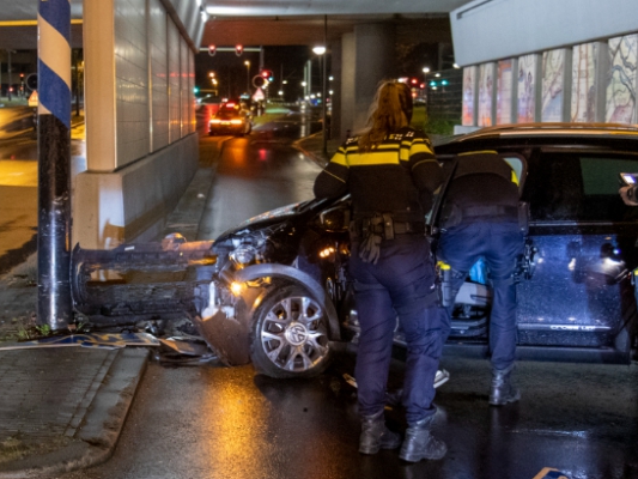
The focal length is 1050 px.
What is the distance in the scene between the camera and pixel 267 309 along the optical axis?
7202mm

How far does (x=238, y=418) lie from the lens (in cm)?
653

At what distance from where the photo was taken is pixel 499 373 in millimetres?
6787

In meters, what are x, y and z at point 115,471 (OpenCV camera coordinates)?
(-1.08, 1.23, 5.54)

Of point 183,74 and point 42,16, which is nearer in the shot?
point 42,16

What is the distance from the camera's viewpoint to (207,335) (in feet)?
25.1

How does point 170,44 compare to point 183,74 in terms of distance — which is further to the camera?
point 183,74

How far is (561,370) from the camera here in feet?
25.9

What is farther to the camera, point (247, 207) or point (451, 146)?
point (247, 207)

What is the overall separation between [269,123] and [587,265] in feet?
211

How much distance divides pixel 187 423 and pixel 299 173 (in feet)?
77.4

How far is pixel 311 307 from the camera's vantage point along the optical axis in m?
7.23

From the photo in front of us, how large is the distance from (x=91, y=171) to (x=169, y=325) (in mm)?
3627

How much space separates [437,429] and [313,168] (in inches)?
1032

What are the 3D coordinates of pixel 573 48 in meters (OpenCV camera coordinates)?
(5.05, -3.79, 20.96)

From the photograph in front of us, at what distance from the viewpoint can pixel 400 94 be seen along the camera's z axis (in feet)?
18.8

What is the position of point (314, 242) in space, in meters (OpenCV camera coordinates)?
(-0.03, 0.02, 7.26)

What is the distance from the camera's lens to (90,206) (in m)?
11.7

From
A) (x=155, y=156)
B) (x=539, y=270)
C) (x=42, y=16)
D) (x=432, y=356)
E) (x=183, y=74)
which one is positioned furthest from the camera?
(x=183, y=74)

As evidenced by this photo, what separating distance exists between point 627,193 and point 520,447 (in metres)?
1.56

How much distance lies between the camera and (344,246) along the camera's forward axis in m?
7.21

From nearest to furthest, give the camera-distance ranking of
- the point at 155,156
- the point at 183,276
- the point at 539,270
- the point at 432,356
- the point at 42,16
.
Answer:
the point at 432,356 < the point at 539,270 < the point at 42,16 < the point at 183,276 < the point at 155,156

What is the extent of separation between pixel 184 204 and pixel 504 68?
9593mm
